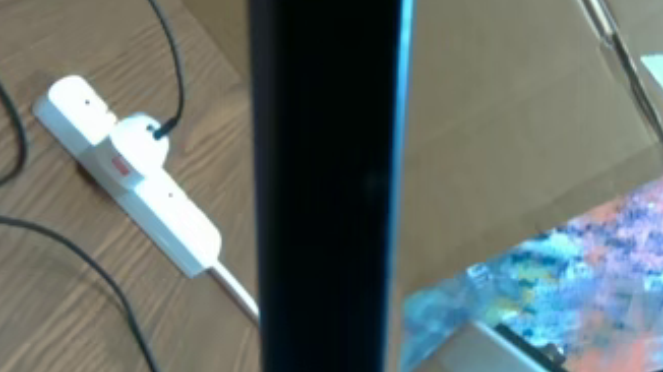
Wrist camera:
From this vantage point, how far off is the spot at (82,299)?
Roughly 494 millimeters.

What is the distance between the camera and the spot at (116,94)?
Roughly 672 millimeters.

Checking: how far is the spot at (204,358) from my camera right now?
Roughly 574 millimeters.

How far away from the viewer does the spot at (306,305) sit?
Roughly 50 millimeters.

